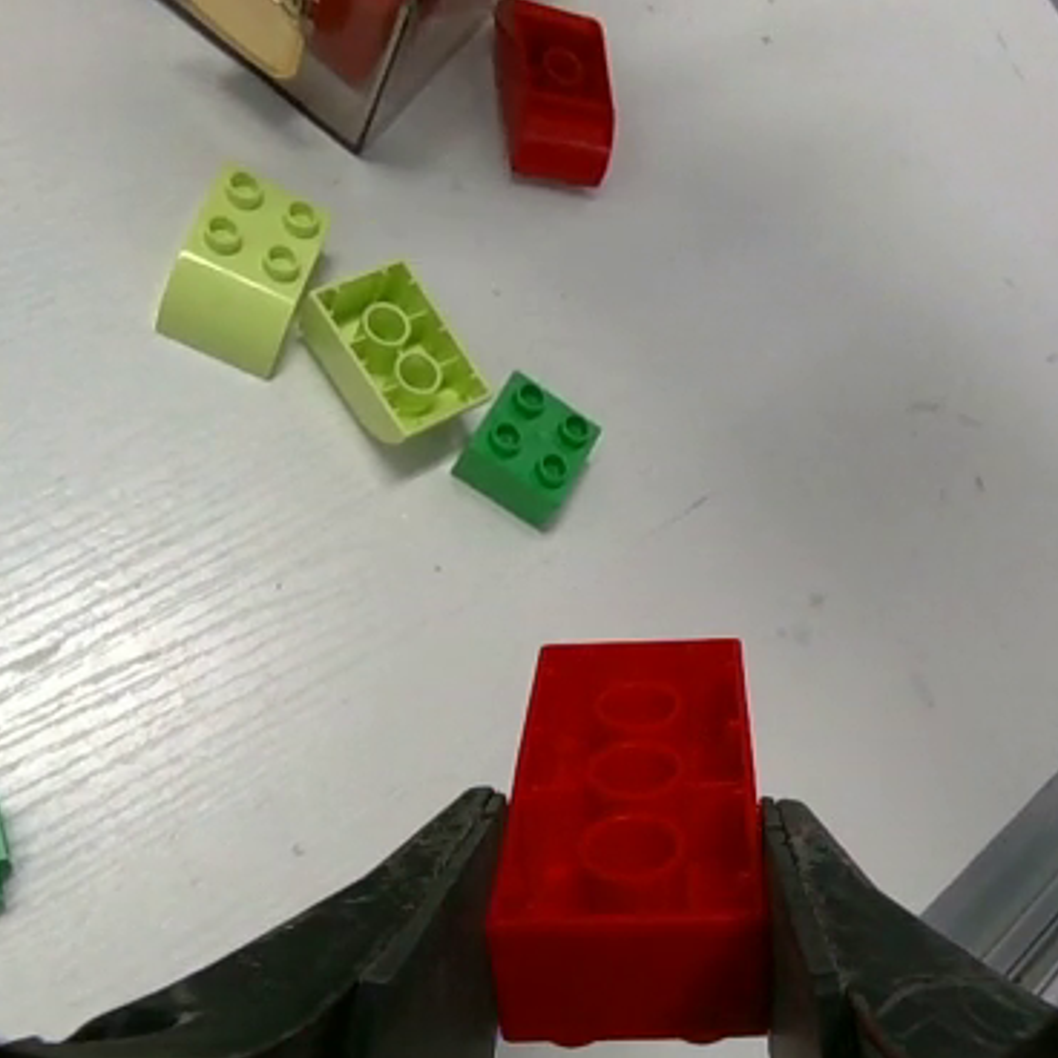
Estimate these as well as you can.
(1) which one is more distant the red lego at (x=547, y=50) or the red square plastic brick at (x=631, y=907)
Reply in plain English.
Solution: Checking the red lego at (x=547, y=50) against the red square plastic brick at (x=631, y=907), the farther from the camera turns out to be the red lego.
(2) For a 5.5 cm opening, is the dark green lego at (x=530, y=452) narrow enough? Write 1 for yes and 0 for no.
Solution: 1
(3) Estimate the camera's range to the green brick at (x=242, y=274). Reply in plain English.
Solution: The camera is separated from the green brick at (x=242, y=274) by 30.3 cm.
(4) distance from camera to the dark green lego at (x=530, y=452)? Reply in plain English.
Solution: The camera is separated from the dark green lego at (x=530, y=452) by 33.2 cm.
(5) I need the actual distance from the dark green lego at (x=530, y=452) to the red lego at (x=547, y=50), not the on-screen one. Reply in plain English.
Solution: The real-world distance between the dark green lego at (x=530, y=452) and the red lego at (x=547, y=50) is approximately 15.1 cm.
